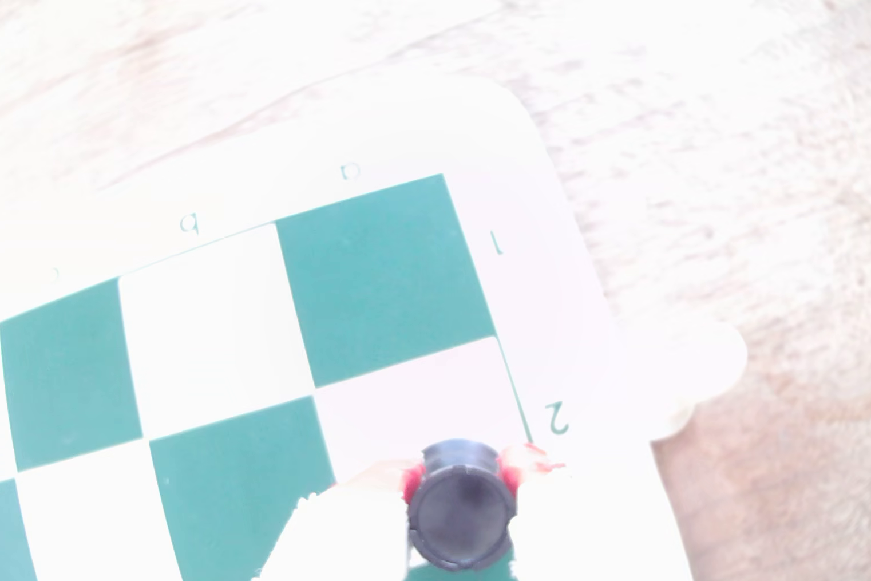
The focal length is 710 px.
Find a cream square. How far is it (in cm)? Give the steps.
Position in the image: (423, 398)
Endpoints: (325, 441), (511, 387)
Span in the image = sqrt((511 - 325)**2 + (441 - 387)**2) = 194 px
True span ~ 3.7 cm
Distance from the camera = focal length * true span / span in the image = 710 * 3.7 / 194 = 13.5 cm
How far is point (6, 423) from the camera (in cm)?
13.3
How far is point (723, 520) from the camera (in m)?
0.128
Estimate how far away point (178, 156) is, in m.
0.151
